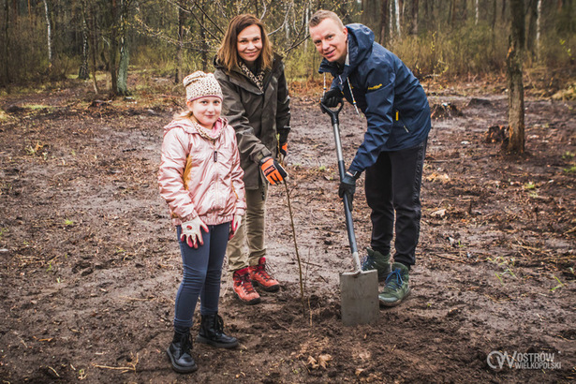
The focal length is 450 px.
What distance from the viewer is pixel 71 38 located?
96.4ft

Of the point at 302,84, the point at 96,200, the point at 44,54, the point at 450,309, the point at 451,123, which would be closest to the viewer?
the point at 450,309

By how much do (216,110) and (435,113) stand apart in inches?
373

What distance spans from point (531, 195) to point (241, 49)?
455 cm

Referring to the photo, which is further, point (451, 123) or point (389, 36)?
point (389, 36)

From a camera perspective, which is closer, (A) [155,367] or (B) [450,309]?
(A) [155,367]

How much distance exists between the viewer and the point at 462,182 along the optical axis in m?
6.61

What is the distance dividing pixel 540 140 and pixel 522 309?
6.41 meters

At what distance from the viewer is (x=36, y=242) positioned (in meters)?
4.60

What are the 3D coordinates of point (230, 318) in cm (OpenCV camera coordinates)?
(-41, 92, 327)

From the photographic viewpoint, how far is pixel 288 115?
3828mm

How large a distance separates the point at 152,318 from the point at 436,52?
15935mm

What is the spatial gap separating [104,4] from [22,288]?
11.6 metres

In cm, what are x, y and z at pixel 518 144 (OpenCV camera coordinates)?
(380, -78, 746)

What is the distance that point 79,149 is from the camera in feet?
27.2

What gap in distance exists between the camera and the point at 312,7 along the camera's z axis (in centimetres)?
795

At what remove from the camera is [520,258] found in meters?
4.18

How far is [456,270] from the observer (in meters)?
4.04

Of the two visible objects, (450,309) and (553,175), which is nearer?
(450,309)

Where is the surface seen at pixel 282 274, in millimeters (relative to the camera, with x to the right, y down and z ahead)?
(-50, 738, 4027)

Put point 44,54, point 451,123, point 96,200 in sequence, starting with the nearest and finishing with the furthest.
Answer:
point 96,200
point 451,123
point 44,54

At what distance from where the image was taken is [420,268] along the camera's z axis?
13.5ft

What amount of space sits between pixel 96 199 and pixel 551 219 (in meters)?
5.53
